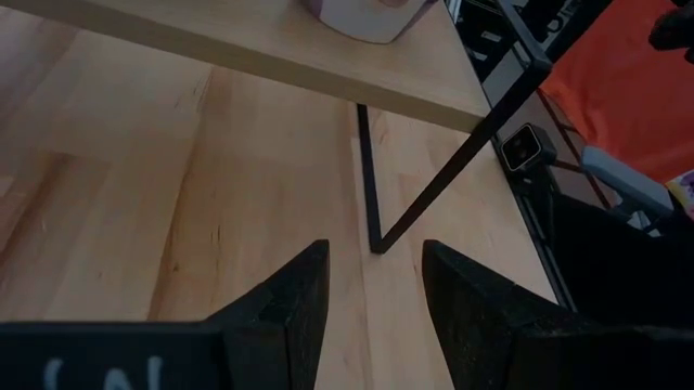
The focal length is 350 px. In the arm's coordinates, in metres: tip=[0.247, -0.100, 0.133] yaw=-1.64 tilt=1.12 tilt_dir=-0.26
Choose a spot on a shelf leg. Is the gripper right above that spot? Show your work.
Shelf leg: at (369, 178)
Going straight down, the gripper lands at: (279, 379)
Offset right in the image: about 0.058 m
Offset up in the image: about 0.177 m
Image right, in the arm's axes = (cos(yaw), sin(yaw)) = (cos(-1.64), sin(-1.64)) = (-0.069, -0.998)
Image up, in the arm's axes = (-sin(yaw), cos(yaw)) = (0.998, -0.069)
Move = offset right * image right + offset up * image up = 0.058 * (-0.069, -0.998) + 0.177 * (0.998, -0.069) = (0.173, -0.070) m
Goal = tip + move = (0.247, -0.100) + (0.173, -0.070) = (0.420, -0.170) m
Distance to move = sqrt(0.173^2 + (-0.070)^2) = 0.187 m
Lined up (within 0.02 m)? 0.187 >= 0.02, so no
